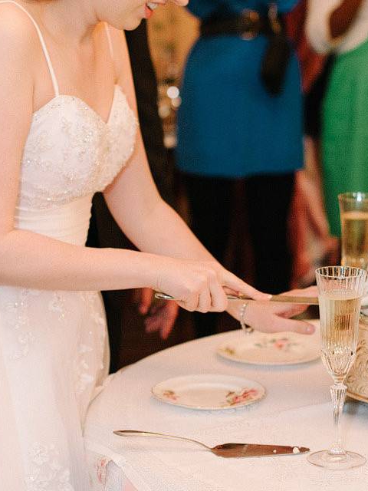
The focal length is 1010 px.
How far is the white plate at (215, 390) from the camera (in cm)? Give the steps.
Edge pixels: (151, 392), (265, 392)
True span ≈ 21.5 cm
Apparent span = 265 - 151 = 114 px
Depth = focal length × true span / apparent span = 1010 × 21.5 / 114 = 190.5 cm
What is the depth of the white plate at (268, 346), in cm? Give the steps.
Edge pixels: (216, 349), (320, 351)
True span ≈ 22.2 cm
Apparent span = √((320 - 216)² + (351 - 349)²) = 104 px
Depth = focal length × true span / apparent span = 1010 × 22.2 / 104 = 215.6 cm
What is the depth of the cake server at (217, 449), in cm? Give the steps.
Edge pixels: (112, 432), (309, 452)
True span ≈ 32.1 cm
Apparent span = √((309 - 112)² + (452 - 432)²) = 198 px
Depth = focal length × true span / apparent span = 1010 × 32.1 / 198 = 163.7 cm
